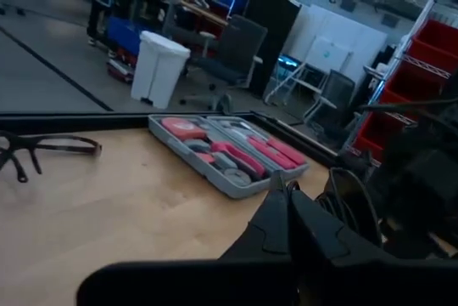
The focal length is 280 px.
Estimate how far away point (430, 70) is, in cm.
163.3
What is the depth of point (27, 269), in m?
0.180
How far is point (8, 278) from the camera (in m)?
0.171
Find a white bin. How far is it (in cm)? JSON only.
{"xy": [164, 55], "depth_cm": 242.1}
